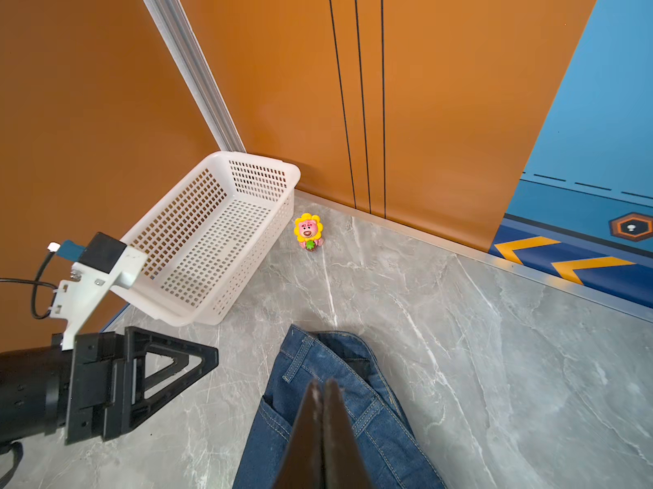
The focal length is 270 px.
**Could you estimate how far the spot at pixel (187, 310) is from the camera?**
52.6 centimetres.

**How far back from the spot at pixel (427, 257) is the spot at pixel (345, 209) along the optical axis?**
11.6 centimetres.

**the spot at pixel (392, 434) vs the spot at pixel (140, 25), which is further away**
The spot at pixel (140, 25).

